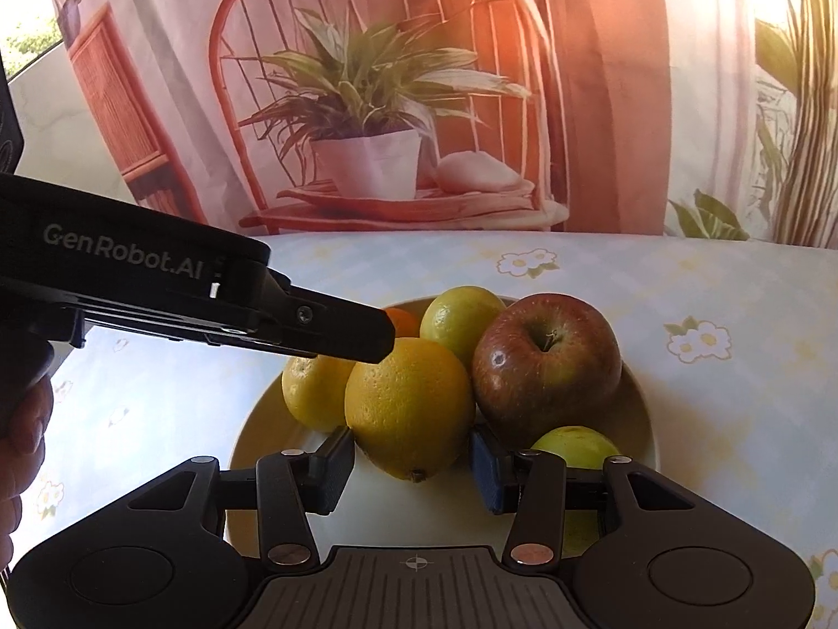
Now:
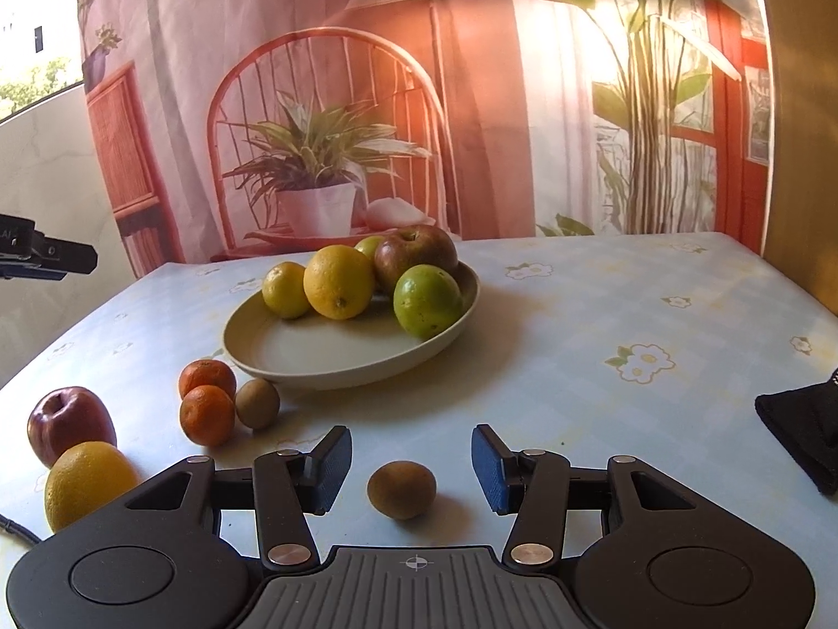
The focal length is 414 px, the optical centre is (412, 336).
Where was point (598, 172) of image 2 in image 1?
[754, 142]
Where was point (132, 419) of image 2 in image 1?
hidden
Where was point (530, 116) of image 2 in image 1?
[672, 52]
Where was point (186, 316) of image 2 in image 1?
[192, 367]
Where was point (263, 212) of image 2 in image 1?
[297, 167]
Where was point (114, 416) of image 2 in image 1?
hidden
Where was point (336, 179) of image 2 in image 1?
[392, 125]
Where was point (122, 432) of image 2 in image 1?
hidden
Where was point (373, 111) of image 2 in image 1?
[440, 30]
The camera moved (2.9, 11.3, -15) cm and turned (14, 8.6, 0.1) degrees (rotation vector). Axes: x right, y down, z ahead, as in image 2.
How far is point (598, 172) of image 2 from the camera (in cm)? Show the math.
In image 1: (754, 142)
Lens distortion: too large to triangulate
Estimated depth ≈ 49.6 cm
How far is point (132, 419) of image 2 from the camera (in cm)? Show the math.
In image 1: hidden, so can't triangulate
Estimated depth ≈ 25.2 cm
